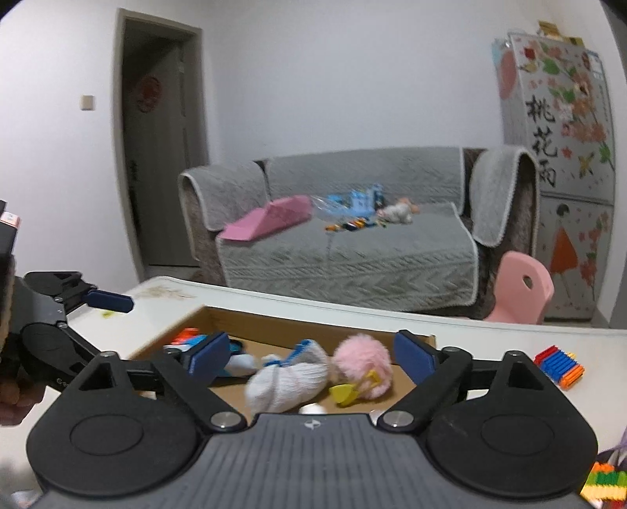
Q: Please give distance of the surface at (94,196) from the surface at (187,262). I need it in cm.
A: ~117 cm
Q: Depth estimate for the surface at (547,221), please. I need it in cm.
A: ~90 cm
Q: What's farther from the viewpoint: the surface at (421,193) or the surface at (187,262)?
A: The surface at (187,262)
Q: With the surface at (533,188) as zero, what's the depth of the surface at (341,189)? I need it in cm.
A: ~84 cm
Q: What distance is the surface at (428,113) from the camera at? I need it in cm.
A: ~137 cm
Q: How far away from the viewer does the surface at (94,196) sit? I need it in cm.
A: ~122 cm
Q: Any idea how far the surface at (341,189) is from the surface at (547,221)? I need it in cm.
A: ~108 cm
